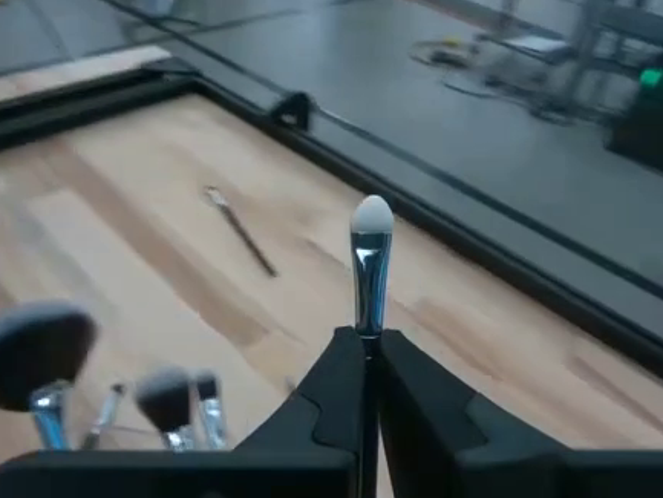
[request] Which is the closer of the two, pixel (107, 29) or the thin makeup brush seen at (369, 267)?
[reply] The closer one is the thin makeup brush seen at (369, 267).
